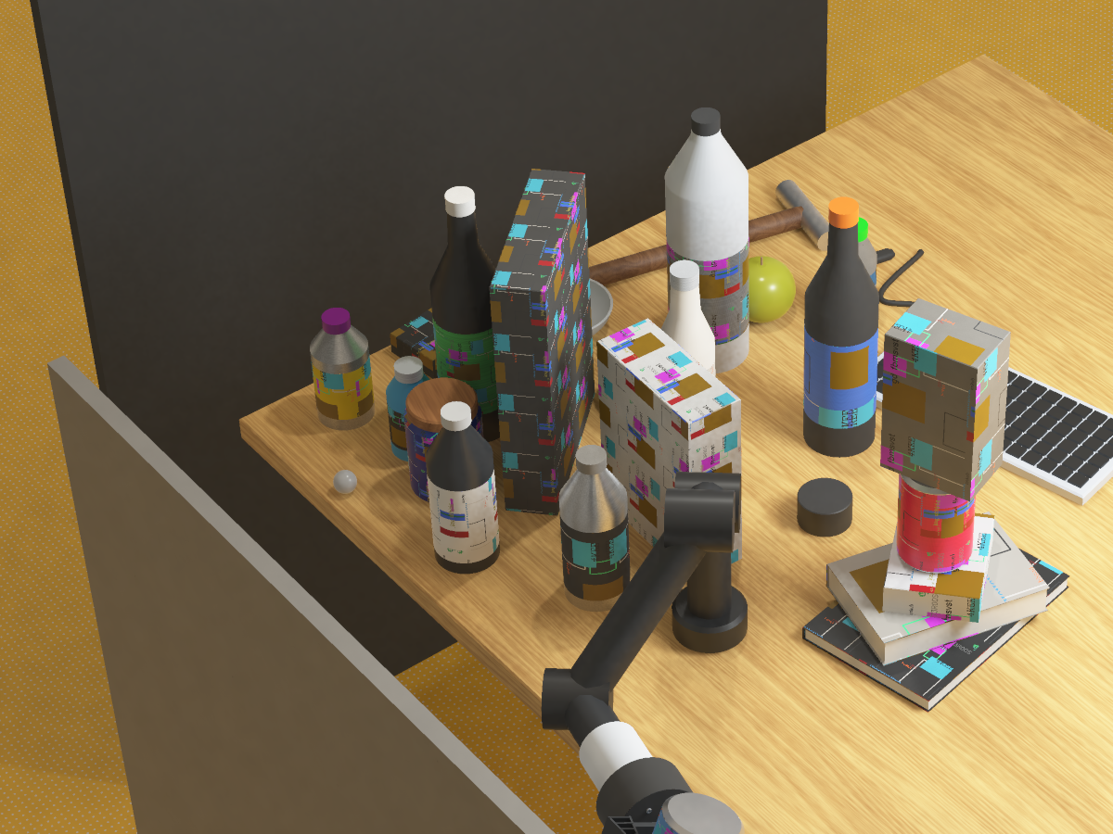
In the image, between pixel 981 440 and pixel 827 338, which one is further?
pixel 827 338

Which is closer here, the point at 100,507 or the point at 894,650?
the point at 894,650

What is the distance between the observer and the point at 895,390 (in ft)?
9.606

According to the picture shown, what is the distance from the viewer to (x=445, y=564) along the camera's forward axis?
3.191 meters

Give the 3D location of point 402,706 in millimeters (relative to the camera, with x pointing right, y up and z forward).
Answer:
(-138, -259, 2802)

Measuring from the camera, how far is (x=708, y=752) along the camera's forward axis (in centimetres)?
298.5

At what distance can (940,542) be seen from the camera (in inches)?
118.58

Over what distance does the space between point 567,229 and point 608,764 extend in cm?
61.0

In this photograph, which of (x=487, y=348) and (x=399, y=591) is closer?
(x=487, y=348)

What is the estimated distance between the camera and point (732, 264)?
3.327 metres

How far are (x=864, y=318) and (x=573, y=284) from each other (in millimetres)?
298

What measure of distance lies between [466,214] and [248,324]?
2.154ft

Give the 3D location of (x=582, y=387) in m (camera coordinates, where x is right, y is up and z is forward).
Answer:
(0.027, 0.031, 3.314)

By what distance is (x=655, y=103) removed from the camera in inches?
157.66

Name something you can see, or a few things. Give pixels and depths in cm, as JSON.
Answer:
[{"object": "ball", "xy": [345, 481], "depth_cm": 327.4}]

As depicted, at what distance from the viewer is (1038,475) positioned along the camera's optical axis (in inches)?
127.80

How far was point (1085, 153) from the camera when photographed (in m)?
3.694

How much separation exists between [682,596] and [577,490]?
0.504 ft
